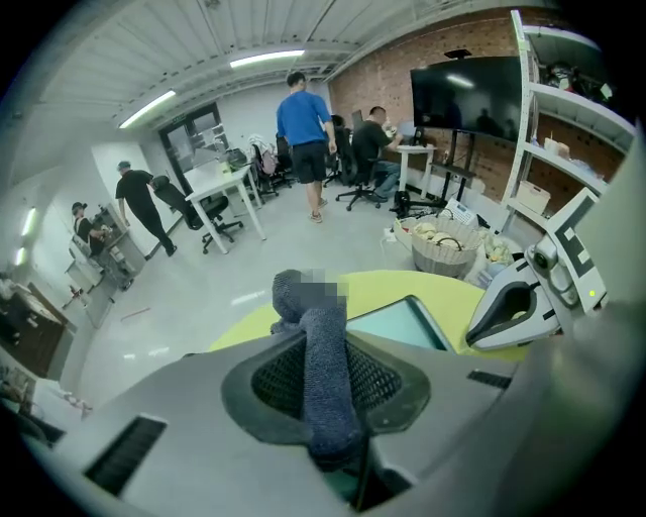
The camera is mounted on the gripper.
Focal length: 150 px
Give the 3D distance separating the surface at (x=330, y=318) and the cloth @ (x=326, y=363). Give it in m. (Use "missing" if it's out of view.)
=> Estimated: 0.03 m.
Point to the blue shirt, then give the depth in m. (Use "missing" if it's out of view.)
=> (x=302, y=121), 1.21 m
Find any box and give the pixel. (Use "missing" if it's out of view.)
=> (x=401, y=324)
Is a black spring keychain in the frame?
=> No
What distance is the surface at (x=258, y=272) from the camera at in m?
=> About 1.37 m from the camera.
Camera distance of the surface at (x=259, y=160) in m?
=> I'd estimate 2.33 m.
